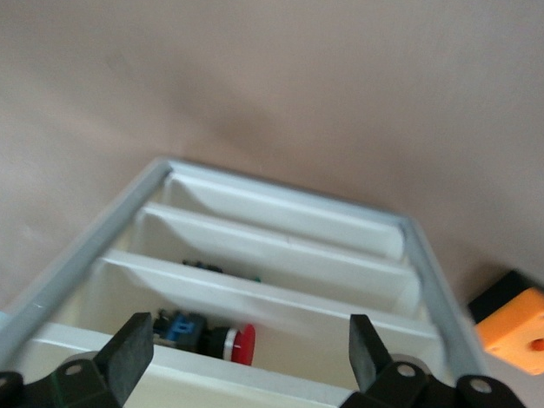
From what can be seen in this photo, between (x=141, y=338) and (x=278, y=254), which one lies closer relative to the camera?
(x=141, y=338)

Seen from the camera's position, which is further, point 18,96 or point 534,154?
point 18,96

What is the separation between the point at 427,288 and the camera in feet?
0.930

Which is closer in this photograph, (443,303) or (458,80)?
(443,303)

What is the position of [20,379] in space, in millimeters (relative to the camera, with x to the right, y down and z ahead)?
(-76, 53, 100)

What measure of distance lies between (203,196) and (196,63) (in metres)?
0.131

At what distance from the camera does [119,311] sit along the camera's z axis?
0.251 meters

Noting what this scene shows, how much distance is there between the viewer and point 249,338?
0.817 ft

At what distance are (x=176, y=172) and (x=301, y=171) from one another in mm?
131

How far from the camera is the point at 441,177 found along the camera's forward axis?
33.9cm

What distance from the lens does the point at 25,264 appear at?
496 millimetres

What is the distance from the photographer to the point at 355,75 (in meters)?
0.303

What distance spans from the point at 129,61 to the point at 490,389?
361mm

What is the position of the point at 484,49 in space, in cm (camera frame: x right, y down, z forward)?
(17.7, -12.8, 27.8)

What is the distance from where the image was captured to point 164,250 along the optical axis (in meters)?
0.315

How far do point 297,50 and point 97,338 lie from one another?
269mm

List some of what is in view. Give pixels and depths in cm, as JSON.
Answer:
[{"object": "red-capped push-button", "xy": [219, 338], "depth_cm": 24.8}, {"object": "drawer", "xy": [278, 189], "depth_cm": 35.7}]

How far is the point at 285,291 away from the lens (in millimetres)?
245
